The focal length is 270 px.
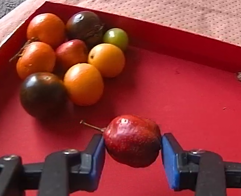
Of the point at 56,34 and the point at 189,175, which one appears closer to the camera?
the point at 189,175

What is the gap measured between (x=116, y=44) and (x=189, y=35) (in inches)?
2.83

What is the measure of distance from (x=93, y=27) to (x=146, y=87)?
76 millimetres

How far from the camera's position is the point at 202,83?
0.842 ft

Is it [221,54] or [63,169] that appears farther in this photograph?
[221,54]

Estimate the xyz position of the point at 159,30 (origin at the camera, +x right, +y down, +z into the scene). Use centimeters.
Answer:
(3.9, -6.6, 26.1)

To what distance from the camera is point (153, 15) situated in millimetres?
313

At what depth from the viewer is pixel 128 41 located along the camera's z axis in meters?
0.280

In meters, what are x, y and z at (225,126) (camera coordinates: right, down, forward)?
(0.093, 0.026, 0.229)

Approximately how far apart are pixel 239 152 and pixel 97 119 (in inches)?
4.89

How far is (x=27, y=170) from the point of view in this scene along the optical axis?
0.098 m

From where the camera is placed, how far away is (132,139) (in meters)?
0.137

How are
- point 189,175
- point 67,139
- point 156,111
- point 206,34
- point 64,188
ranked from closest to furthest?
point 64,188, point 189,175, point 67,139, point 156,111, point 206,34

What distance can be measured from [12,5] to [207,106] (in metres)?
0.613

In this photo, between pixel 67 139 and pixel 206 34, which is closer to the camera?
pixel 67 139

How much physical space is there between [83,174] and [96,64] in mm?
146

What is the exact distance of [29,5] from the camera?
33.0 centimetres

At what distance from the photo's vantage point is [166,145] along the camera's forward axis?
0.130m

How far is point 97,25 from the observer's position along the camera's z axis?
0.832 feet

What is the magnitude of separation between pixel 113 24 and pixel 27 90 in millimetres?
119

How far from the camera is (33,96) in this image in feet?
0.659

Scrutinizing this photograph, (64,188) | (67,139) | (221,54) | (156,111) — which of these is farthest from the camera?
(221,54)

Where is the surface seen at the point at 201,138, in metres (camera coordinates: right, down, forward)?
(0.068, 0.035, 0.221)
